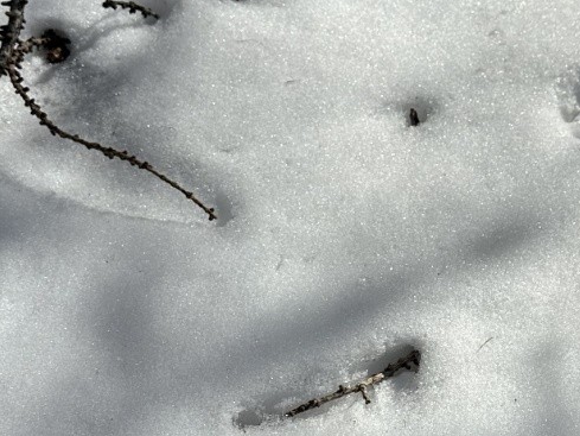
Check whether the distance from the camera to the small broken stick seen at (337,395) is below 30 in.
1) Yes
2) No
2) No

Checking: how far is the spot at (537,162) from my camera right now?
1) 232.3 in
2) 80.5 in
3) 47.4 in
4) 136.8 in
3) 47.4 in

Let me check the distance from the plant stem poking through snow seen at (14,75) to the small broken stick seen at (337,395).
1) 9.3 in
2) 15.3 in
2) 15.3 in

